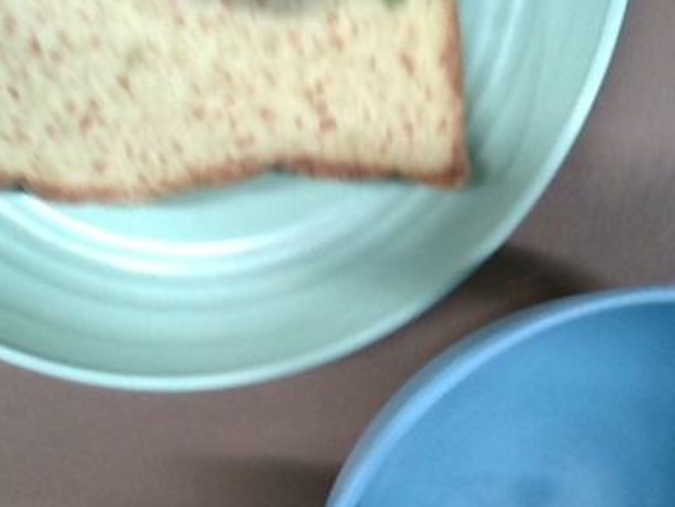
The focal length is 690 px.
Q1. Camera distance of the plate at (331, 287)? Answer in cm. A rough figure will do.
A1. approximately 16 cm

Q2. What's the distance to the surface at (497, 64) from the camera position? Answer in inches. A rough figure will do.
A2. approximately 6 in

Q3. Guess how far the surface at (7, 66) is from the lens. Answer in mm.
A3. approximately 152 mm

